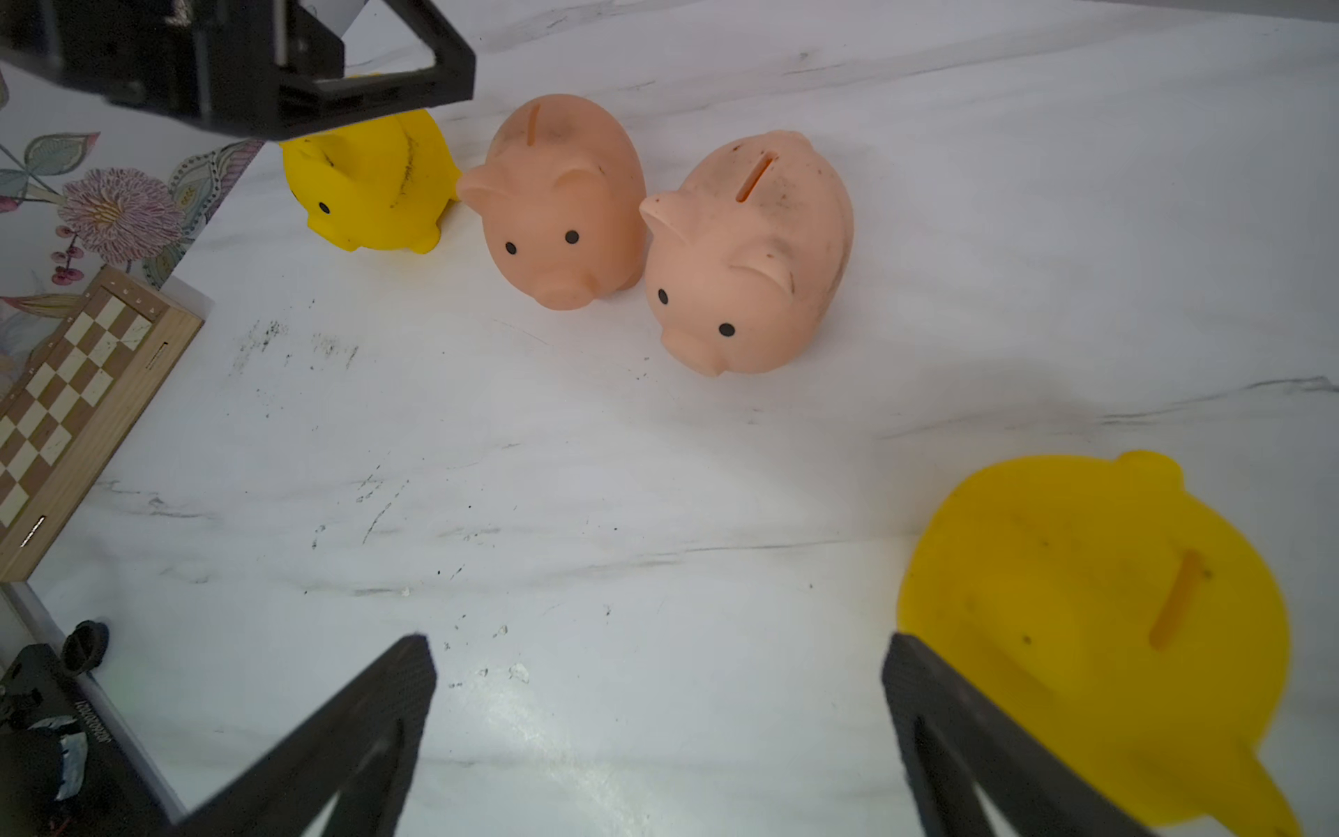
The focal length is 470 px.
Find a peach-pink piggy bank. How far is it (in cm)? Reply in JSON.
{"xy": [755, 224], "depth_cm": 20.5}
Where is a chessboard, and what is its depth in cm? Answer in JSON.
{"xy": [100, 367], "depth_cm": 39.3}
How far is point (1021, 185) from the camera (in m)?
0.287
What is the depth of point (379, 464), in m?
0.336
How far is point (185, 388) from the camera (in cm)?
40.6
